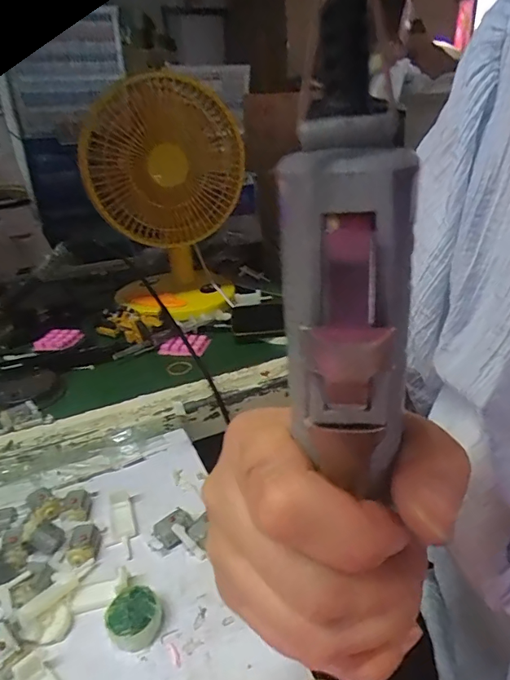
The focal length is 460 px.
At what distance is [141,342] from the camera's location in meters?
0.614

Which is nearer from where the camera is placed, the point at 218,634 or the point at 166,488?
the point at 218,634

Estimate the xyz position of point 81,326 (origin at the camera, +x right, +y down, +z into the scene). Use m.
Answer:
(-0.249, -0.019, 0.669)

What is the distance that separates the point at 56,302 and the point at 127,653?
0.587 m

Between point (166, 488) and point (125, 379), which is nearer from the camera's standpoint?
point (166, 488)

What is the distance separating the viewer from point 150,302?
2.325 feet

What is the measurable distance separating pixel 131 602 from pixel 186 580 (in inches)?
1.74

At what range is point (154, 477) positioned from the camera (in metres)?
0.414

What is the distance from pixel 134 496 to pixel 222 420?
0.140 metres

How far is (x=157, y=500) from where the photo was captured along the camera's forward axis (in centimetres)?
39.0

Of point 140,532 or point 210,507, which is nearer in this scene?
point 210,507

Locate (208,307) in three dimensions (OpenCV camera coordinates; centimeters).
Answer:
(-7.2, -4.9, 71.3)

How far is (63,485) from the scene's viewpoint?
0.412m

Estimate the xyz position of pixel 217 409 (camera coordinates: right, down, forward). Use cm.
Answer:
(-4.0, 7.5, 49.9)

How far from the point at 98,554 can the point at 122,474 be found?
0.084 metres

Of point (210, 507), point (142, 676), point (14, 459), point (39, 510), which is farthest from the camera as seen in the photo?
point (14, 459)

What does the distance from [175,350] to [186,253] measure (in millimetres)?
260

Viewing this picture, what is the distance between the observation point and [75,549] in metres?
0.332

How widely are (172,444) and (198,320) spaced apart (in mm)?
260

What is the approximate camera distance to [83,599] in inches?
12.16

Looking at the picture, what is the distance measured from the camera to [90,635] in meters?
0.290

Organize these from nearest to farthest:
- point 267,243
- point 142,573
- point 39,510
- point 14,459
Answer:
point 142,573
point 39,510
point 14,459
point 267,243

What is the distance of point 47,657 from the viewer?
28.1cm
